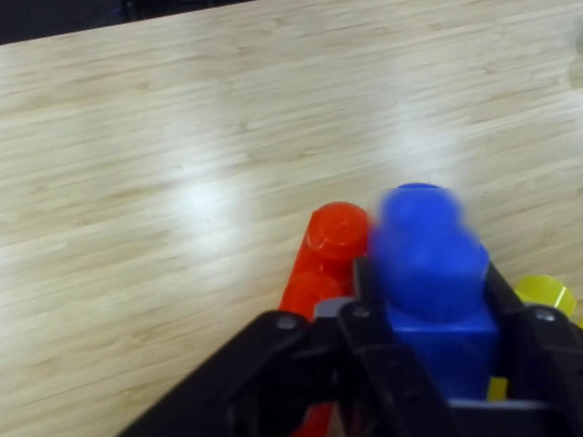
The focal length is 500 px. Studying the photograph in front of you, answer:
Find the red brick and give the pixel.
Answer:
[319, 274]

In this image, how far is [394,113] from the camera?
0.952ft

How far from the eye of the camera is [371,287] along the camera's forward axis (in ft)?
0.46

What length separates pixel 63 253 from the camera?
244mm

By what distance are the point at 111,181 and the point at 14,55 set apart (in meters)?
0.12

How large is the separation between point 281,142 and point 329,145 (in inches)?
1.05

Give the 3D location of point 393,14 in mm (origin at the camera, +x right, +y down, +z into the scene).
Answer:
(69, -137, 337)

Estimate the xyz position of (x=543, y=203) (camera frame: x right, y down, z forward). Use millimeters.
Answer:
(134, -8, 258)

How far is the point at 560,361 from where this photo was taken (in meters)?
0.09

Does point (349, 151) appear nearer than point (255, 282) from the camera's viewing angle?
No

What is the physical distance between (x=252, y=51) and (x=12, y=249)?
173 mm

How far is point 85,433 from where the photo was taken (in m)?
0.20

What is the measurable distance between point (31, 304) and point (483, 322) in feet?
0.63

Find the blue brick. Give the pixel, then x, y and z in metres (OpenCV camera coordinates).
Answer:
(430,265), at (0.038, 0.013, 0.134)

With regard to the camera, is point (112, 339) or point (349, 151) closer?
point (112, 339)

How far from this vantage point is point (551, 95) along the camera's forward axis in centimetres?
29.9

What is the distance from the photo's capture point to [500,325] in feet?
0.43

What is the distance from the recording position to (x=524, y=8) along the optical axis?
1.124 ft

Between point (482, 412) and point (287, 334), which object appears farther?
point (287, 334)
